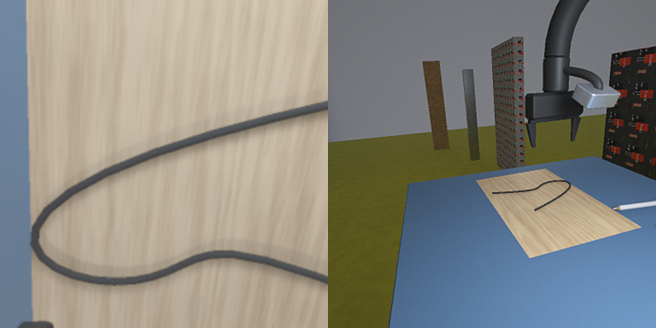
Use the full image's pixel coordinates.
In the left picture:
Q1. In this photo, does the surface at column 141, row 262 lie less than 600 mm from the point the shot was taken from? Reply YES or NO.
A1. YES

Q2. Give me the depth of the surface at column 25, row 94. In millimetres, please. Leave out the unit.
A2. 210

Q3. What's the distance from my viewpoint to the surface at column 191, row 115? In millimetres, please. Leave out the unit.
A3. 209

